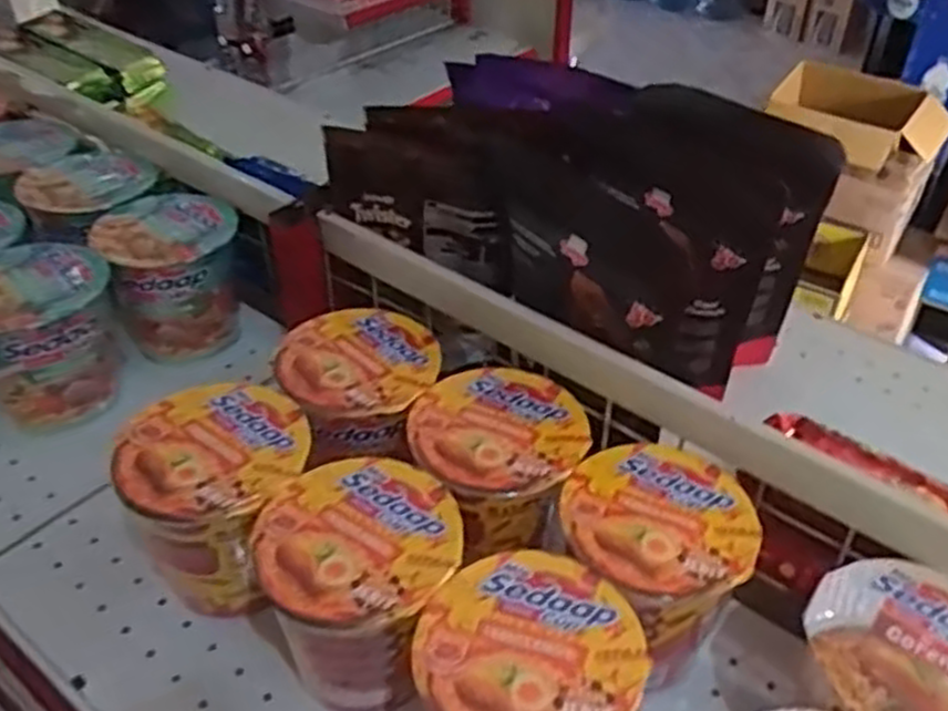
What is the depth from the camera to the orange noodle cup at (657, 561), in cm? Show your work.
Edge pixels: (583, 460), (711, 633)
Real span across the view ≈ 12.7 cm
Span in pixels = √((711 − 583)² + (633 − 460)²) = 215 px
Focal length ≈ 850 px
Depth = focal length × real span ÷ span in pixels = 850 × 12.7 ÷ 215 = 50.2 cm
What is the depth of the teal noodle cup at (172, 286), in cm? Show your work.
Edge pixels: (165, 192), (165, 361)
Real span across the view ≈ 13.8 cm
Span in pixels = 361 − 192 = 169 px
Depth = focal length × real span ÷ span in pixels = 850 × 13.8 ÷ 169 = 69.4 cm
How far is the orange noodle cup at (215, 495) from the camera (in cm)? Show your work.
Edge pixels: (211, 384), (211, 615)
Real span across the view ≈ 14.1 cm
Span in pixels = 615 − 384 = 231 px
Depth = focal length × real span ÷ span in pixels = 850 × 14.1 ÷ 231 = 51.9 cm
